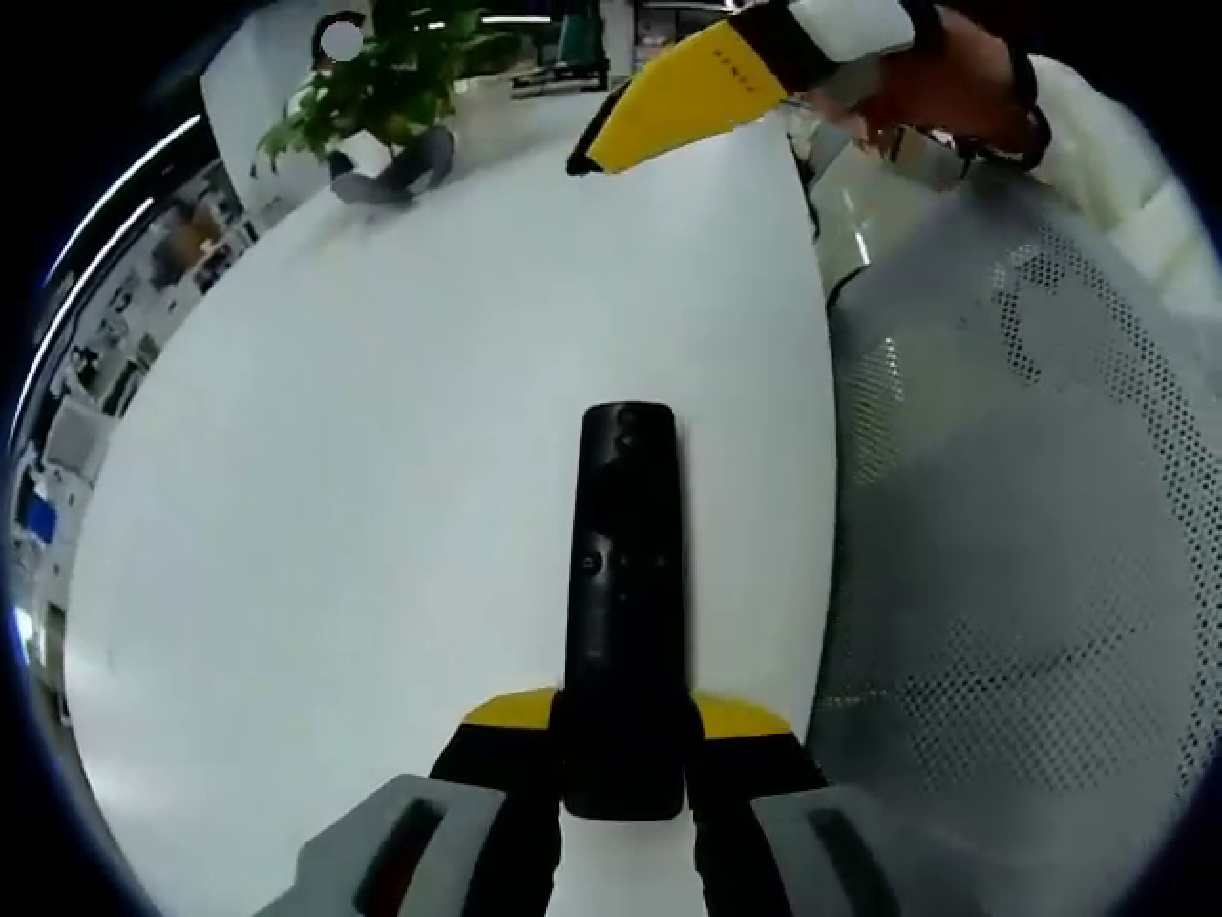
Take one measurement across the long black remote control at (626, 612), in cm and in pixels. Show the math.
True size ≈ 3.4 cm
Endpoints: (569, 612), (684, 612)
Size in pixels = 684 − 569 = 115 px
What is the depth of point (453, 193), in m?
0.340
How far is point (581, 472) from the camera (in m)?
0.137
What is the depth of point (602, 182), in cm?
31.4
